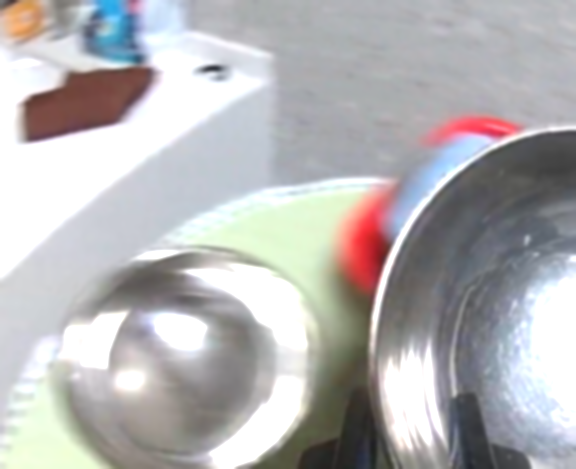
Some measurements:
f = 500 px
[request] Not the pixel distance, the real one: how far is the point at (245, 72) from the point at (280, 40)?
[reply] 10.7 cm.
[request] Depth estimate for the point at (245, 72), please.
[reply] 88.5 cm.
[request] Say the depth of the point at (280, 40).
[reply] 80.3 cm.
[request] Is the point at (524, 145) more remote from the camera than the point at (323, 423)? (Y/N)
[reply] N.
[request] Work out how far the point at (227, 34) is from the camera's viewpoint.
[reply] 86.5 cm.
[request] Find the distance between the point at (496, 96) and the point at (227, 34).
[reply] 49.4 cm.
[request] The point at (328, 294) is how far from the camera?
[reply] 41.1 cm.
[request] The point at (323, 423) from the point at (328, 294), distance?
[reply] 11.9 cm.
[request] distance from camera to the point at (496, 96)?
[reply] 63.0 cm.
